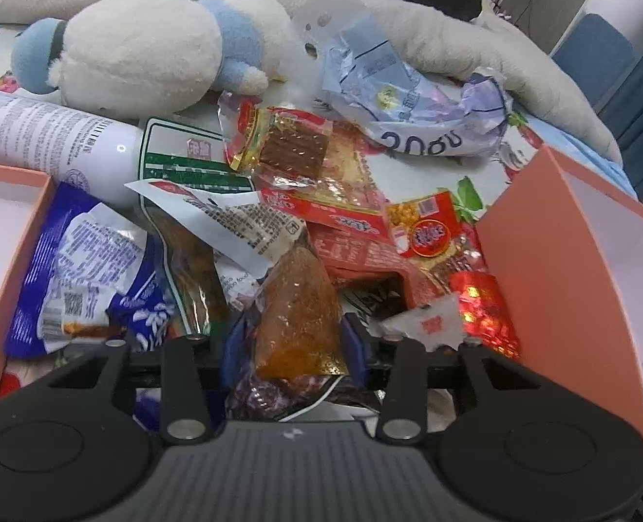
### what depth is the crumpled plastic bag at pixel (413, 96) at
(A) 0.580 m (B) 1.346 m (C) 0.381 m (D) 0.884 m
(C)

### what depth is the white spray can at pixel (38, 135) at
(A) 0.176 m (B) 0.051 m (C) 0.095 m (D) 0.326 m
(A)

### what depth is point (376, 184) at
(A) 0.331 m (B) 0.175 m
(A)

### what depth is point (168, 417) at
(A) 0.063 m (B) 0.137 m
(A)

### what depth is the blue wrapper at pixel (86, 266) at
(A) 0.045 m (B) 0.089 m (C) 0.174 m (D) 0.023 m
(C)

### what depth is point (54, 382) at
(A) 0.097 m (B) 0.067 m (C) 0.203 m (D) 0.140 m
(B)

